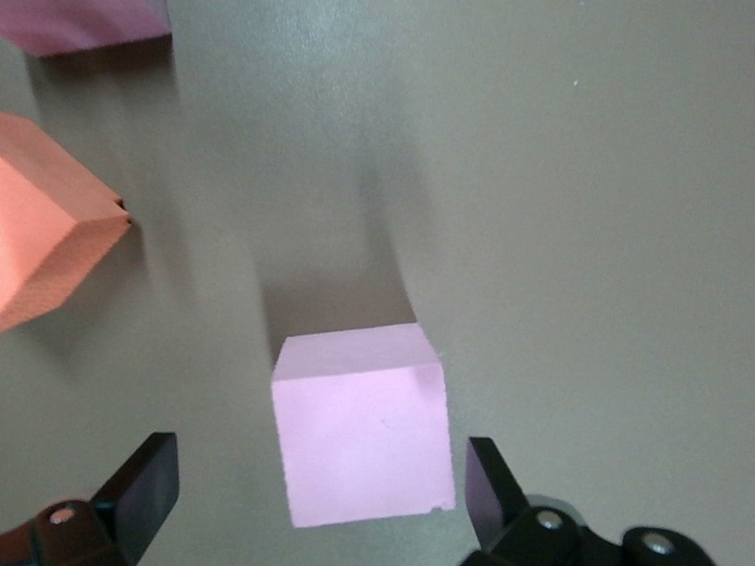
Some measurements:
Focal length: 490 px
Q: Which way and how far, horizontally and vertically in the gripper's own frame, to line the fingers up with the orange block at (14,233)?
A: Move 0.103m left and 0.076m up.
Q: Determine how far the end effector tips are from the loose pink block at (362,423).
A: It measures 0.022m.
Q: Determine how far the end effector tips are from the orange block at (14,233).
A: It measures 0.129m.
